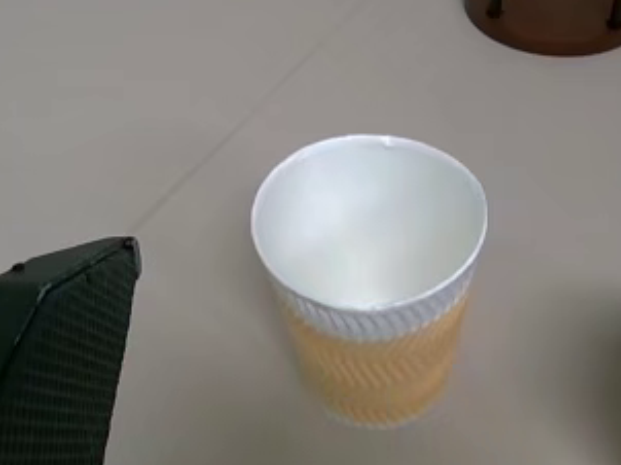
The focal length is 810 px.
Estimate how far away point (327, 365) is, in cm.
24.9
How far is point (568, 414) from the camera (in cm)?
28.1
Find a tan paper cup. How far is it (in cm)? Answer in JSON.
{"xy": [369, 225], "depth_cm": 27.6}
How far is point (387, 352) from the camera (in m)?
0.236
